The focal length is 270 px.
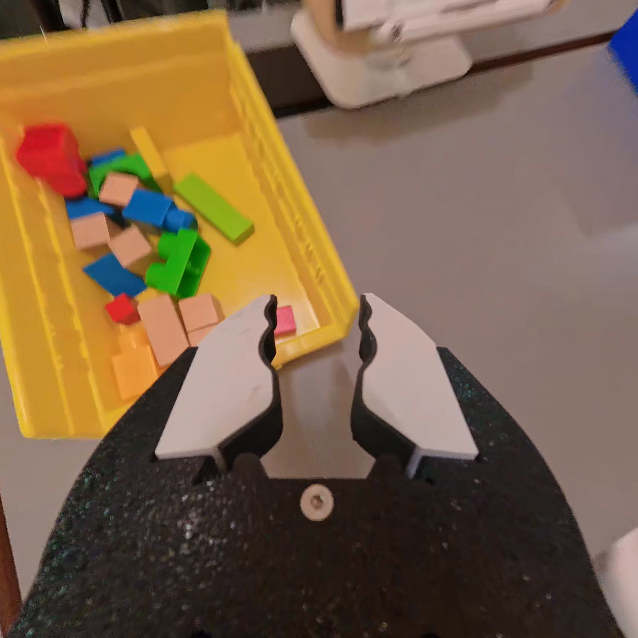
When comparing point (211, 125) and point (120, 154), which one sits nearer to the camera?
point (120, 154)

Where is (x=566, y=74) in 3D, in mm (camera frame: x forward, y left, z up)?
(408, -377, 372)

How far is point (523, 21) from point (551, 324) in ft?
1.61

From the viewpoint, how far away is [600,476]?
285 millimetres

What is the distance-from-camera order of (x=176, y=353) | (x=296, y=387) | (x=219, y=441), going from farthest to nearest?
(x=296, y=387) > (x=176, y=353) > (x=219, y=441)

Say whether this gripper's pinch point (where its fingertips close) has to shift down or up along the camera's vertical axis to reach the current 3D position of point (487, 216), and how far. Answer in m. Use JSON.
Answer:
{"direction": "up", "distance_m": 0.118}

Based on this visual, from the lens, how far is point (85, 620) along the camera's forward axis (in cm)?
3.7

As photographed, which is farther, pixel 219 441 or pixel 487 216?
pixel 487 216

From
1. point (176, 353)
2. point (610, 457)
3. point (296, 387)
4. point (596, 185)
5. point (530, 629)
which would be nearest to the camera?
point (530, 629)

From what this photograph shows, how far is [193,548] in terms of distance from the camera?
0.142ft

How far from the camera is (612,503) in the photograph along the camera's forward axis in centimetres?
28.0

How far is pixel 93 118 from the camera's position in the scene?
254 mm

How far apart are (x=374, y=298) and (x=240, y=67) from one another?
0.24 m

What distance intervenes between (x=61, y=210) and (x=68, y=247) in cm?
4.2

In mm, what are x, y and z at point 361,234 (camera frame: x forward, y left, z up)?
(314, -50, 99)

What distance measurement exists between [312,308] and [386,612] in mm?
254

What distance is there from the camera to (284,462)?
254 mm

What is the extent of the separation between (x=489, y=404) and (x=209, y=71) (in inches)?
13.97

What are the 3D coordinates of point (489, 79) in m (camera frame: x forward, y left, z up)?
(0.389, -0.248, 0.347)

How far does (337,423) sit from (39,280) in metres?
0.27

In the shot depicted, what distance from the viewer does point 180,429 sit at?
65 millimetres

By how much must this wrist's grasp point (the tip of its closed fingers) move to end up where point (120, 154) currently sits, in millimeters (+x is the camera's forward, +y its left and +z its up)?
(139, 210, 162)

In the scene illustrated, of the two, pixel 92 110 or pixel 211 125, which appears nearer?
pixel 92 110

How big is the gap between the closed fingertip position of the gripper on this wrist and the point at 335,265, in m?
0.06

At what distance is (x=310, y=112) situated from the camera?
1.149ft

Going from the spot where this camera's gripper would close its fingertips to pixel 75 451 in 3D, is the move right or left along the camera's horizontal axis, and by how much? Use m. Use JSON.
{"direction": "left", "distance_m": 0.215}

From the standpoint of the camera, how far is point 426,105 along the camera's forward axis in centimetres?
36.7
